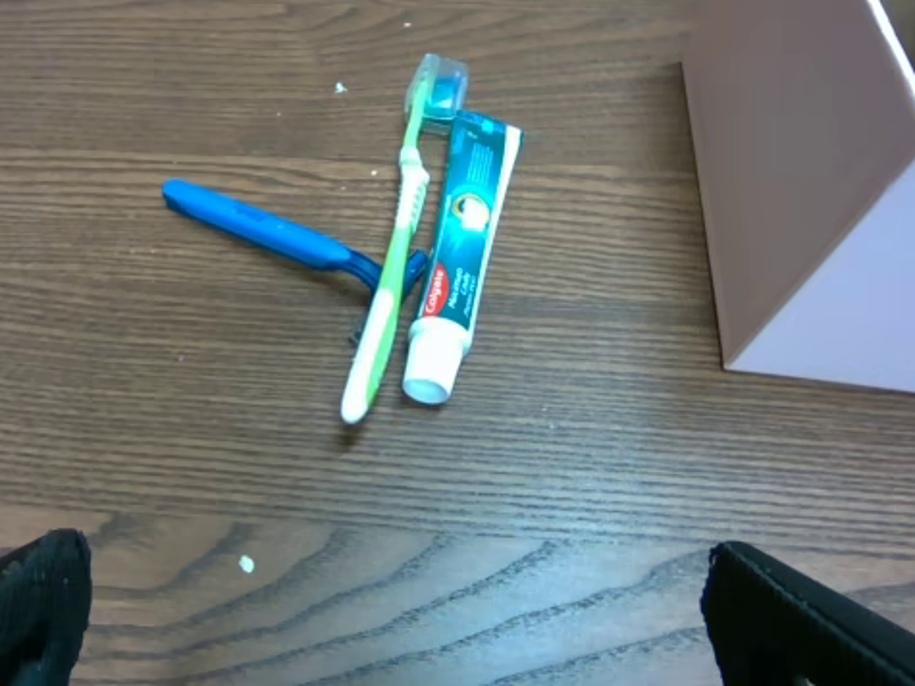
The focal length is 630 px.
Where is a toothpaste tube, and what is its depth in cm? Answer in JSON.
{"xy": [484, 149], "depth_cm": 25.8}
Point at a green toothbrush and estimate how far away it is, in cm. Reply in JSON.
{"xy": [442, 78], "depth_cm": 28.4}
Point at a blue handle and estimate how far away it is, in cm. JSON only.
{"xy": [222, 212], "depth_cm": 24.2}
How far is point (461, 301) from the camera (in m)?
0.213
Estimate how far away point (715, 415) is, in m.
0.211
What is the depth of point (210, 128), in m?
0.288
